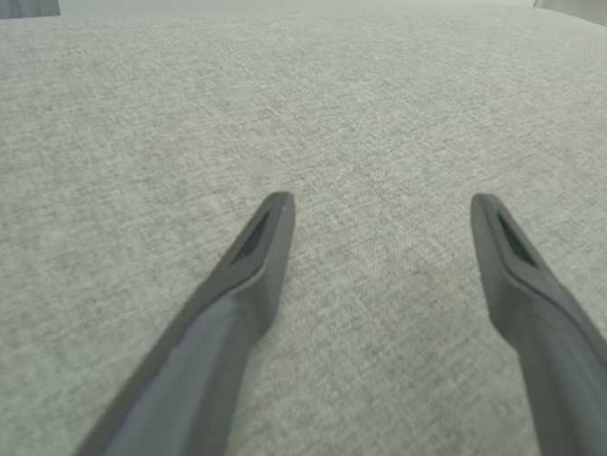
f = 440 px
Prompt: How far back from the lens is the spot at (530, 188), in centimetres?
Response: 21.2

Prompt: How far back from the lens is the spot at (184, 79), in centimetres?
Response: 24.9

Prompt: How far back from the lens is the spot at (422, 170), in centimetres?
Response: 21.1

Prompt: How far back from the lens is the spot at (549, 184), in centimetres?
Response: 21.6

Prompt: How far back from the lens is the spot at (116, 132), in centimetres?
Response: 20.2

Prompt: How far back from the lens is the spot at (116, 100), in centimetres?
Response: 22.3

